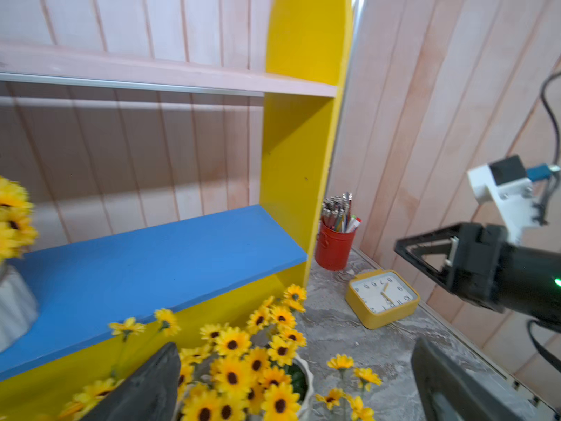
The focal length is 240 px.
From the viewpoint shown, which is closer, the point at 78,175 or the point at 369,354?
the point at 369,354

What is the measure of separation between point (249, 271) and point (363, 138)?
0.52m

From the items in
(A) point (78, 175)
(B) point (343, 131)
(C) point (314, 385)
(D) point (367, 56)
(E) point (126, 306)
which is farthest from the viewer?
(B) point (343, 131)

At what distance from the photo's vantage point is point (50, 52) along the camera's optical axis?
0.18m

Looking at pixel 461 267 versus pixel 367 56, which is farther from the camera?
pixel 367 56

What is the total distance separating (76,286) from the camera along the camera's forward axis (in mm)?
336

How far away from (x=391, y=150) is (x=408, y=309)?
1.237 ft

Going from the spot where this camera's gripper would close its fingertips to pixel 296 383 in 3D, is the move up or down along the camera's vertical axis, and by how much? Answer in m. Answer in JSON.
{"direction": "down", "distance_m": 0.170}

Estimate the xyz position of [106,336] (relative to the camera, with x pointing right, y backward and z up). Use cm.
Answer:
(-20.4, -29.0, -13.9)

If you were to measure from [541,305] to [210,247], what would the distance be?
416 mm

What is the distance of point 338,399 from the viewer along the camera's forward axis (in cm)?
27.0

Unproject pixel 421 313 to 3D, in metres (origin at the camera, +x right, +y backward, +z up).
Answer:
(0.325, -0.513, -0.221)

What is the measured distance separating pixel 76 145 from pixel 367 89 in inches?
27.25

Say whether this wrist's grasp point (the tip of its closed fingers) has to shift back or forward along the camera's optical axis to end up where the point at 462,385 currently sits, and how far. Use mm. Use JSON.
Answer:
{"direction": "back", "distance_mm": 28}

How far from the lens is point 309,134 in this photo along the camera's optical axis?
0.36 meters

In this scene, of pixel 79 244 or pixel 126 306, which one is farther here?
pixel 79 244

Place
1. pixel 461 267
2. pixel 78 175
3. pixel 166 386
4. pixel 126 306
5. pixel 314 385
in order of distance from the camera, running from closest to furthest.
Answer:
pixel 166 386 < pixel 461 267 < pixel 126 306 < pixel 314 385 < pixel 78 175

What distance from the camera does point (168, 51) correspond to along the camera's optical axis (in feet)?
1.64

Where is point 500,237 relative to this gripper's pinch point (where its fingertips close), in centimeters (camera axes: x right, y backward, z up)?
(18.9, -10.1, 3.0)

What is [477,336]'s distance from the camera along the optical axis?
51.0 centimetres

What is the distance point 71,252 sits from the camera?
38.8 centimetres

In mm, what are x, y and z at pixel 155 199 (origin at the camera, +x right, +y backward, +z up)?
(-304, -601, 25)

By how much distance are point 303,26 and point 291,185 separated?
22.4 cm

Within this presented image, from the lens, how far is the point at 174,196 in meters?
0.62

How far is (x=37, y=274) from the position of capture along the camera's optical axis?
13.60 inches

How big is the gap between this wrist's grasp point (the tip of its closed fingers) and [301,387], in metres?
0.28

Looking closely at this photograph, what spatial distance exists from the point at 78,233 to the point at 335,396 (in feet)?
1.98
